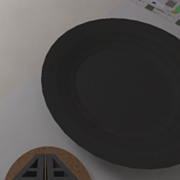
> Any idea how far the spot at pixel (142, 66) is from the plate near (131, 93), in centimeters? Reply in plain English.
The segment joining the spot at pixel (142, 66) and the plate near (131, 93) has a length of 5 centimeters.
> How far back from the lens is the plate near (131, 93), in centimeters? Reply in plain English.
Along the camera's viewing axis, the plate near (131, 93) is 30 centimeters out.
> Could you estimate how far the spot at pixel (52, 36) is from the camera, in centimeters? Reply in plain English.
From the lens, the spot at pixel (52, 36) is about 34 centimeters away.
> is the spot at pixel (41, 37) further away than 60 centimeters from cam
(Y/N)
N
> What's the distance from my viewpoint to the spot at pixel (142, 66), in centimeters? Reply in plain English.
The depth of the spot at pixel (142, 66) is 33 centimeters.
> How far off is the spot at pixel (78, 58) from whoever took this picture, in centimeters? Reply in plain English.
Looking through the camera, the spot at pixel (78, 58) is about 31 centimeters away.
